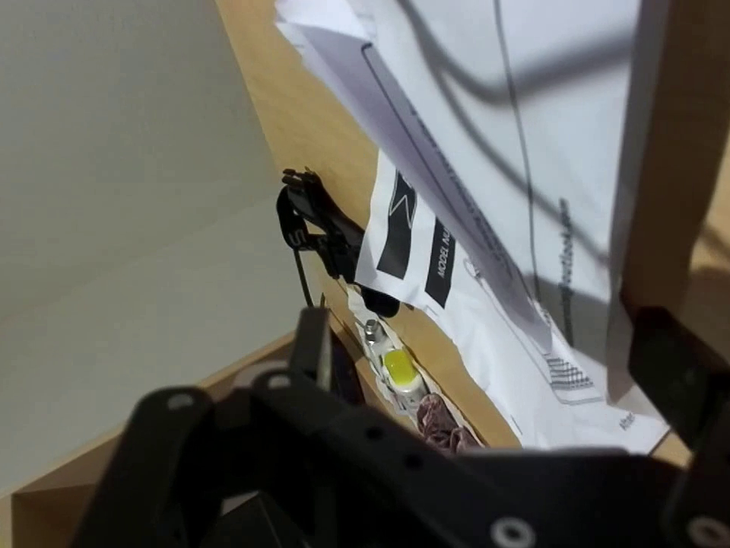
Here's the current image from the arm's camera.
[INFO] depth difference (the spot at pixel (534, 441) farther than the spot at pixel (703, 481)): 8.6 inches.
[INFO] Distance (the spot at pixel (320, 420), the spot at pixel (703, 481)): 2.3 inches.
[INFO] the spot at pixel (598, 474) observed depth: 3.6 inches.
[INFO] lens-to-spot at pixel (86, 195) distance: 49.9 inches.
